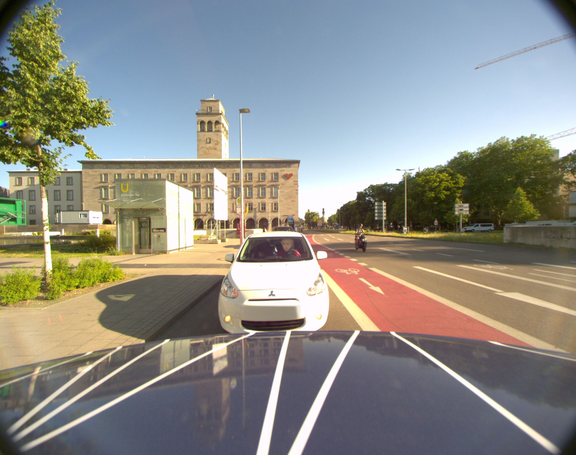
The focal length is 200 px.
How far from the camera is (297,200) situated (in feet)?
184

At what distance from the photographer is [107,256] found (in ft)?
36.4

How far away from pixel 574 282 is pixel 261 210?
174 ft

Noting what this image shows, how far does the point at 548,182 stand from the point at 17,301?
82.2m

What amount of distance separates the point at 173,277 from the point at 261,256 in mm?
3693

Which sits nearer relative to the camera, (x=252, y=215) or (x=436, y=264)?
(x=436, y=264)

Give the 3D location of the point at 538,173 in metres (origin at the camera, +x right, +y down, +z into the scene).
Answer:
(64.07, -14.43, 52.05)

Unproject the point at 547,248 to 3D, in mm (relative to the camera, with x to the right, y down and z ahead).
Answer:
(13329, 940, 10441)

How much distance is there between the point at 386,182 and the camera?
2934 inches

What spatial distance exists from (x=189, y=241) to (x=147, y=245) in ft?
8.45

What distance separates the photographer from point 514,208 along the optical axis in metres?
26.9

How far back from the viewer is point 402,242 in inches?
698

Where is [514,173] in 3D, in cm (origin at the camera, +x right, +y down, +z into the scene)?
(6105, -1513, 5480)

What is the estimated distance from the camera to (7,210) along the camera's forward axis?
4380 cm

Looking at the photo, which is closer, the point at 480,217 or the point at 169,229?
the point at 169,229

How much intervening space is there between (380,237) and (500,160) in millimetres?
56466

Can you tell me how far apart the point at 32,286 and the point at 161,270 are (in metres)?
3.35

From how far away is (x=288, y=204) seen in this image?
2207 inches

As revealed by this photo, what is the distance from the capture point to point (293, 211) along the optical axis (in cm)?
5610

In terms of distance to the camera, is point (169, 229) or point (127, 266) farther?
point (169, 229)

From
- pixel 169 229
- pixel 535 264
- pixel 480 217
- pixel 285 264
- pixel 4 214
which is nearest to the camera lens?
pixel 285 264

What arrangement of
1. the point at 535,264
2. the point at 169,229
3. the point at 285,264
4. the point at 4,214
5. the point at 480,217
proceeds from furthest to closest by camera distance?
1. the point at 480,217
2. the point at 4,214
3. the point at 169,229
4. the point at 535,264
5. the point at 285,264

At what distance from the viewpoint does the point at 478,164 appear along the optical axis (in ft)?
190
